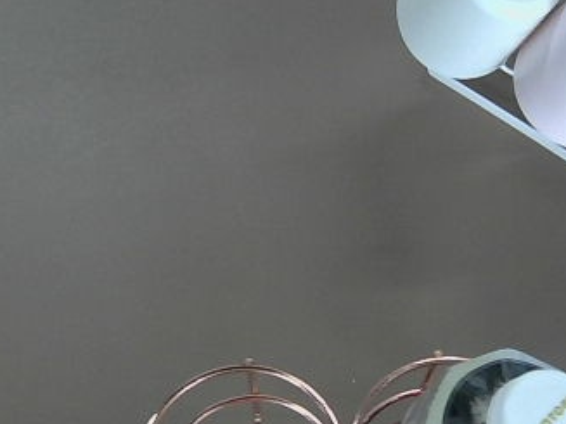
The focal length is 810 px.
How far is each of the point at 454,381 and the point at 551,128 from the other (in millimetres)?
186

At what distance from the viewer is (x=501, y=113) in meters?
0.528

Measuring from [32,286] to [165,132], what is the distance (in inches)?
5.69

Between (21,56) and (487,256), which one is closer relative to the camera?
(487,256)

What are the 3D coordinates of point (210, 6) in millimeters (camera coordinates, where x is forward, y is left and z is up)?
(608, 53, 151)

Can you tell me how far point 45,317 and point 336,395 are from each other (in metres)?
0.215

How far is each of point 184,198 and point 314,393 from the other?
0.167m

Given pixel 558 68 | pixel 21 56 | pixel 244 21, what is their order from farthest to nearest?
pixel 21 56 → pixel 244 21 → pixel 558 68

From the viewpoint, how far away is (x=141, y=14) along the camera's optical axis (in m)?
0.621

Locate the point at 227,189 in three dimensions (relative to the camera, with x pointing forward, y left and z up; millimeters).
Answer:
(566, 38, 15)

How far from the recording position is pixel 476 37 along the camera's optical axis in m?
0.421

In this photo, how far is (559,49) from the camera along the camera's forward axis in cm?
39.6

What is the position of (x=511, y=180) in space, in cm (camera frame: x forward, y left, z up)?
(51.7, -14.8, 2.0)

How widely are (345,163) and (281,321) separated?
11.5 cm

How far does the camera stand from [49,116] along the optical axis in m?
0.618

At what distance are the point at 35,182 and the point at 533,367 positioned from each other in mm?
420

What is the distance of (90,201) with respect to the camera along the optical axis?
1.936 ft

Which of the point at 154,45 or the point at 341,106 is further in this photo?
the point at 154,45

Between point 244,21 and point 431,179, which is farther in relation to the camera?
point 244,21

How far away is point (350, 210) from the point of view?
53.9cm

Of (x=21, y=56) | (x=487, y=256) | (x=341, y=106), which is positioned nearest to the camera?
(x=487, y=256)

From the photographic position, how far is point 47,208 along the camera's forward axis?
0.597m

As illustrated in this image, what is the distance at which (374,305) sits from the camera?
518mm
